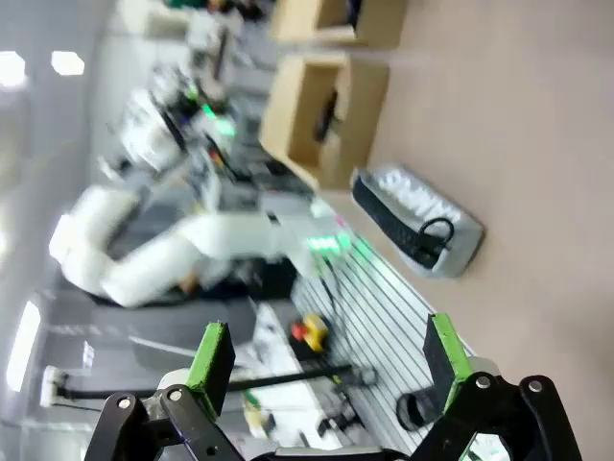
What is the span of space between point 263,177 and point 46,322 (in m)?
3.00

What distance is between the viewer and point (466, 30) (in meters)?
0.39

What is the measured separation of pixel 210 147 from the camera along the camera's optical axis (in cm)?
256.6

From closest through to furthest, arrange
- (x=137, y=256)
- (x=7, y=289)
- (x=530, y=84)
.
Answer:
(x=530, y=84), (x=137, y=256), (x=7, y=289)

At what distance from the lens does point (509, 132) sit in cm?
34.6

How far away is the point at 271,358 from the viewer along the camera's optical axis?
1121mm

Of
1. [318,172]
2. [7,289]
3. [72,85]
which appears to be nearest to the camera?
[318,172]

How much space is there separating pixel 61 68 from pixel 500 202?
4.47m

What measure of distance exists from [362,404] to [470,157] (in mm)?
691

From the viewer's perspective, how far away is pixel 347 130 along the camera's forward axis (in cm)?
56.4

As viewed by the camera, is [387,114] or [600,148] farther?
[387,114]

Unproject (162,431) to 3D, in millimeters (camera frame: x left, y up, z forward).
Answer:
(44, -59, 90)

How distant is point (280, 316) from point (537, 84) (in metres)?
1.00

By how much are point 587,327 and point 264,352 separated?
1058mm

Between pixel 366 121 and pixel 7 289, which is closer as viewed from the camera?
pixel 366 121

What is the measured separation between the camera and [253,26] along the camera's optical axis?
3.90 meters

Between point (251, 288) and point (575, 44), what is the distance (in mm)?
2521

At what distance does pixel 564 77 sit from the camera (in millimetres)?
270

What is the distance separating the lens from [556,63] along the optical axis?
27.5cm

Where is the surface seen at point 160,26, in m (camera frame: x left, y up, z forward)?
(2.286, 3.313, 4.450)

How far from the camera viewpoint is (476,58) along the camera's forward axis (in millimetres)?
379

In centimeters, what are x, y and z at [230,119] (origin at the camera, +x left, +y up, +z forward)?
(52.0, 81.1, 226.4)

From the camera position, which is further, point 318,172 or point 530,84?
point 318,172
